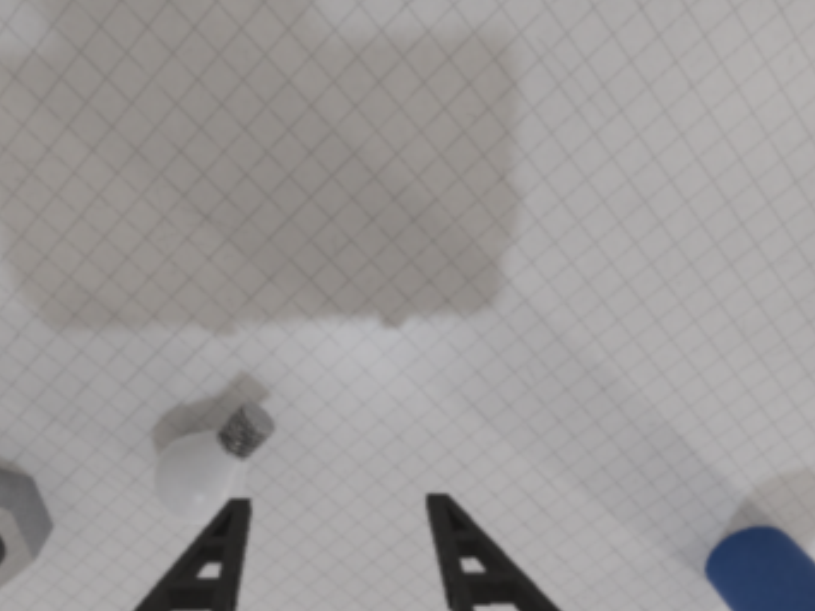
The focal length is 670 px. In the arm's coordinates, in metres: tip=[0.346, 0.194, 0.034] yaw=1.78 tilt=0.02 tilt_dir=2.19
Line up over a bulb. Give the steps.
Bulb: at (210, 465)
Where the gripper would land: (332, 389)
Gap right in the image: about -0.039 m
Gap up in the image: about -0.013 m
Image right, in the arm's axes = (cos(yaw), sin(yaw)) = (cos(1.78), sin(1.78)) = (-0.208, 0.978)
Image up, in the arm's axes = (-sin(yaw), cos(yaw)) = (-0.978, -0.208)
Move = gap right * image right + gap up * image up = -0.039 * (-0.208, 0.978) + (-0.013) * (-0.978, -0.208) = (0.021, -0.035) m
Target = tip + move = (0.346, 0.194) + (0.021, -0.035) = (0.367, 0.159) m
Length of the move = sqrt(0.021^2 + (-0.035)^2) = 0.041 m
Lined up before the move (within 0.02 m)? 0.041 >= 0.02, so no
